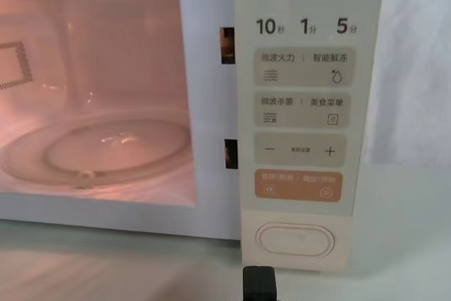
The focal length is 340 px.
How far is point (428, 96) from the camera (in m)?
0.484
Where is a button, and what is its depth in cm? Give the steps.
Pixel: (303, 240)
Edge pixels: (256, 237), (333, 242)
Apparent size = √((333 − 256)² + (242 − 237)²) = 77 px
True size ≈ 5.6 cm
Distance from the camera = focal length × true size / apparent size = 340 × 5.6 / 77 = 24.7 cm
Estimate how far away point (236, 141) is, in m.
0.226
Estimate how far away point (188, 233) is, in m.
0.290
